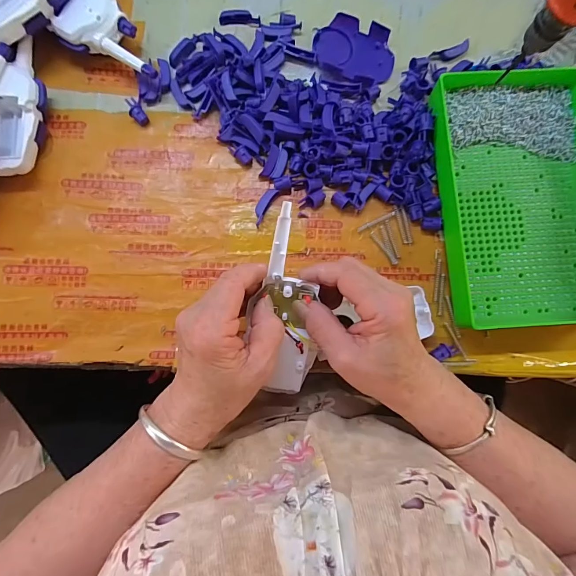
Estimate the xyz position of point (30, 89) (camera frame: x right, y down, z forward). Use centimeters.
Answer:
(-24.8, -19.1, 33.1)

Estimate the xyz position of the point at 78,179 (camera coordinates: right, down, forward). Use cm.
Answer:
(-21.1, -11.0, 34.9)

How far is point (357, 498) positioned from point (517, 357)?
0.771 ft

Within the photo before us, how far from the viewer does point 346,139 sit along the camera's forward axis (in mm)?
346

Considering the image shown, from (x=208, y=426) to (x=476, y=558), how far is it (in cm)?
17.0

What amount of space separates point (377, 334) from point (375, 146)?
19.6cm

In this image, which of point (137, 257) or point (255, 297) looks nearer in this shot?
point (255, 297)

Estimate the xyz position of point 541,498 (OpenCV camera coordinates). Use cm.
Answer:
(18.9, 15.8, 27.2)

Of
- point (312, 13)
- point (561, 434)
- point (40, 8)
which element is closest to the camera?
point (40, 8)

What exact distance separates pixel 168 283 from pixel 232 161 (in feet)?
0.462

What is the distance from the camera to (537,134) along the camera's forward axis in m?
0.358

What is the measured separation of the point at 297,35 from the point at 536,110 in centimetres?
25.5

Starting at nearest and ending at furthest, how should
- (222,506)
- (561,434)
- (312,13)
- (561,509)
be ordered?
(222,506) → (561,509) → (312,13) → (561,434)

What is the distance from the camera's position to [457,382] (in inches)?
11.25

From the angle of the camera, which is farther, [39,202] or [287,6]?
[287,6]

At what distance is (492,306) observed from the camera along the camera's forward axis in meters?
0.344

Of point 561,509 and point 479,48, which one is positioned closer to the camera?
point 561,509

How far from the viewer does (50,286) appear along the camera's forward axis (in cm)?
33.5

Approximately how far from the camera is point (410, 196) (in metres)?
0.348

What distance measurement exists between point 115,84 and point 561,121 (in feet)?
1.491

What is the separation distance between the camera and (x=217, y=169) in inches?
14.09

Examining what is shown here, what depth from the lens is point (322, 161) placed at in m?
0.357

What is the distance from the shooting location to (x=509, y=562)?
0.611 feet
